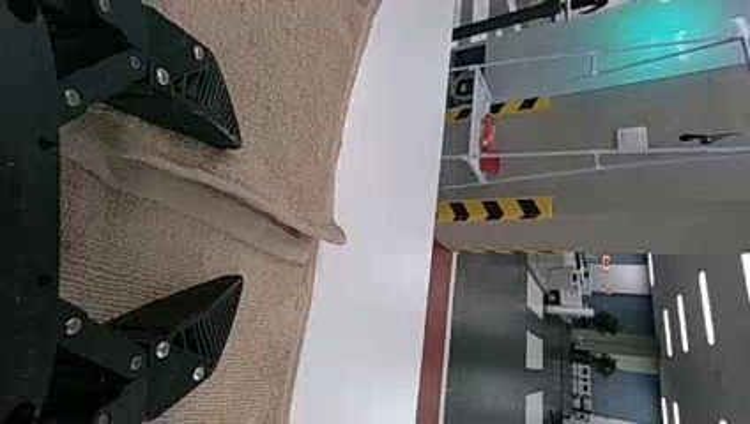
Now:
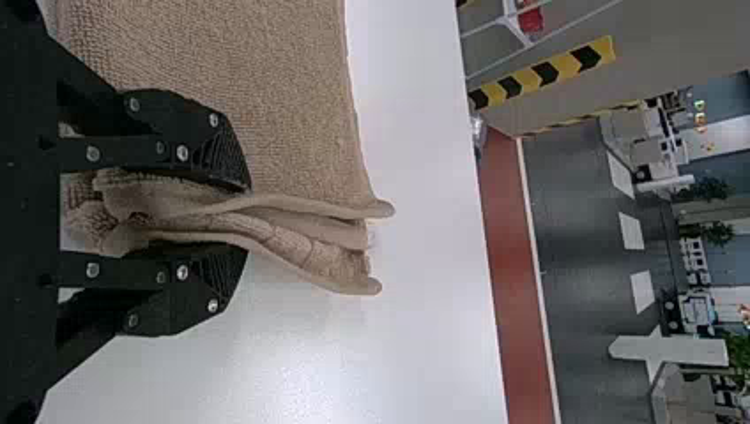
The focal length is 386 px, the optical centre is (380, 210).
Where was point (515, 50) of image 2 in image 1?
[471, 182]
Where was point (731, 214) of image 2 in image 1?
[617, 349]
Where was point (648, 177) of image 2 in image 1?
[557, 301]
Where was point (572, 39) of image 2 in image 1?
[520, 190]
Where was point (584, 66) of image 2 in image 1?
[526, 215]
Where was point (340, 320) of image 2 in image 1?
out of view
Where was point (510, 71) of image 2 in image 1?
[462, 198]
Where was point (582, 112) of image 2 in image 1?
[515, 247]
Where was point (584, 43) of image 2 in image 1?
[529, 196]
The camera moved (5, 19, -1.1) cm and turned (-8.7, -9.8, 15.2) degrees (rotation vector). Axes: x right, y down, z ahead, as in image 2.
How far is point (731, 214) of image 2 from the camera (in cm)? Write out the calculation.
Same point in image 1: (617, 349)
Lens distortion: small
Corrected for the turn = (617, 349) rotated by (8.7, 9.8, -15.2) degrees = (734, 219)
Parallax in y = 219 − 214 = 5 px, too small to triangulate
Depth by eye ≈ 1049.5 cm
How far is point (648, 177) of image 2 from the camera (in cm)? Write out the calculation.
Same point in image 1: (557, 301)
Lens distortion: small
Corrected for the turn = (557, 301) rotated by (8.7, 9.8, -15.2) degrees = (652, 185)
Parallax in y = 185 − 177 = 8 px, too small to triangulate
Depth by eye ≈ 752.0 cm
